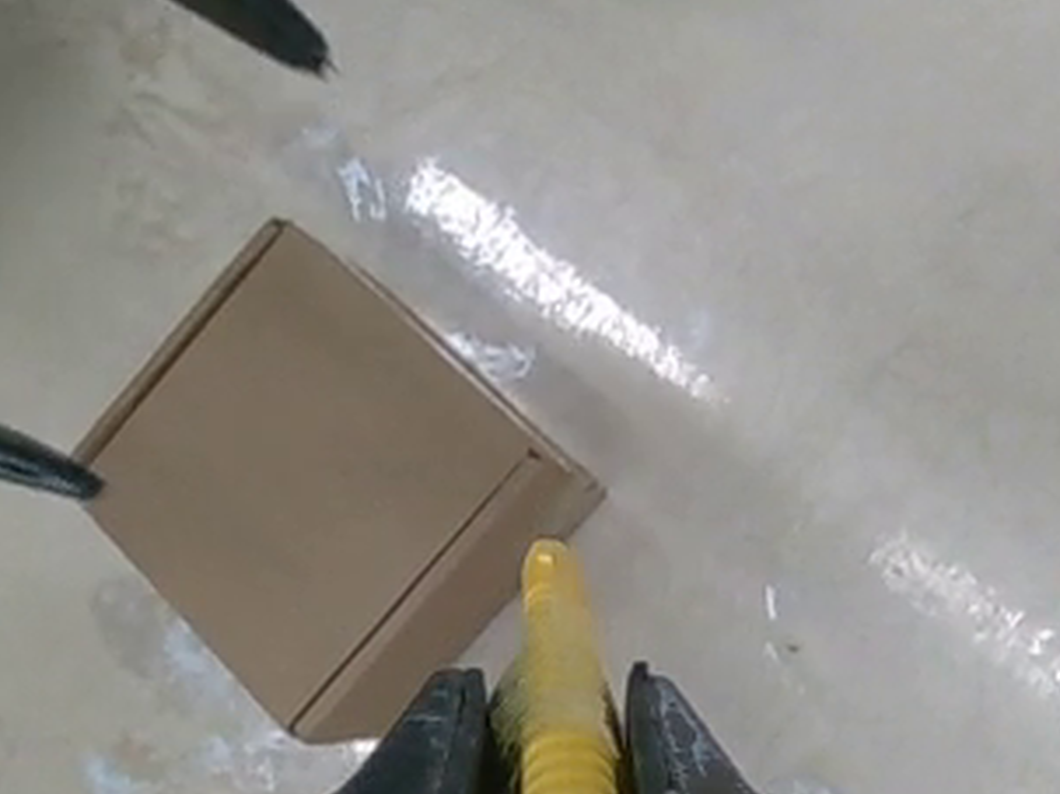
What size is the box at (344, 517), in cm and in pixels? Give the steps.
True size ≈ 12.2 cm
Edge pixels: (161, 351), (475, 635)
Size in the image = √((475 − 161)² + (635 − 351)²) = 423 px
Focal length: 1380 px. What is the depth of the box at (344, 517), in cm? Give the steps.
Distance = focal length × true size / size in the image = 1380 × 12.2 / 423 = 39.8 cm
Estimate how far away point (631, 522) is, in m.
0.415
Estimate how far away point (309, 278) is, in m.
0.386
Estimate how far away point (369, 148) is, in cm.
45.6
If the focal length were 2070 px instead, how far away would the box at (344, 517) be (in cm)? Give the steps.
Distance = focal length × true size / size in the image = 2070 × 12.2 / 423 = 59.7 cm
